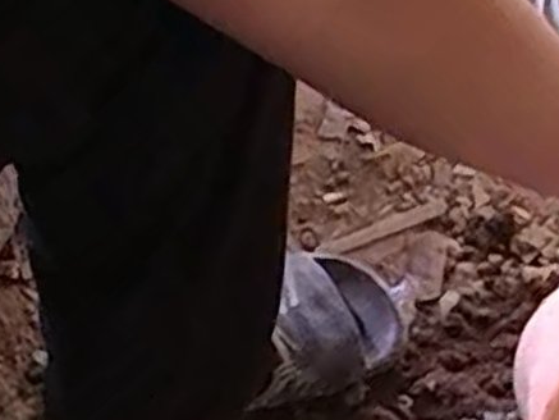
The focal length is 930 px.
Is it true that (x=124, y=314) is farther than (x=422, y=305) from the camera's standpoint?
No

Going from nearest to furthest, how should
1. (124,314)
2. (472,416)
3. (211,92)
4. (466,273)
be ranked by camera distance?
(211,92), (124,314), (472,416), (466,273)

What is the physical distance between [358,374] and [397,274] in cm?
11.9

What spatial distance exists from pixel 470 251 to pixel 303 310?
200mm

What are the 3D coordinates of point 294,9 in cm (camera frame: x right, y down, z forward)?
(0.6, -8.4, 38.9)

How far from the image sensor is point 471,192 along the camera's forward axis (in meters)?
0.889

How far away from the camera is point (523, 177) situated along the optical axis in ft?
1.665

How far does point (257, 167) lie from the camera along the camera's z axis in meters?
0.584

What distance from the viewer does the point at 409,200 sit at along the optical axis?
87.6cm

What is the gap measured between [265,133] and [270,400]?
0.253m

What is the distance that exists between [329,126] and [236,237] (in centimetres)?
33.9

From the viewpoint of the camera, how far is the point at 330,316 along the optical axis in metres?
0.753

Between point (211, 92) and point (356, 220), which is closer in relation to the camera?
point (211, 92)

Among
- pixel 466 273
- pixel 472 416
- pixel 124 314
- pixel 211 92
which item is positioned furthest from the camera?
pixel 466 273

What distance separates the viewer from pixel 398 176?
0.887 m

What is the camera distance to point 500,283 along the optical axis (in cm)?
84.9

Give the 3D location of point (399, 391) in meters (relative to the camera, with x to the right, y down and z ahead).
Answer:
(0.099, 0.149, 0.780)

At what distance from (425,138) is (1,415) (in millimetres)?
438

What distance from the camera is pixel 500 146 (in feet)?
1.548

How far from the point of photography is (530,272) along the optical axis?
2.808ft

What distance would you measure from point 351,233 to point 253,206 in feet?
0.889

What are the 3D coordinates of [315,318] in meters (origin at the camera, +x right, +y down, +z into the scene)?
(0.028, 0.085, 0.744)
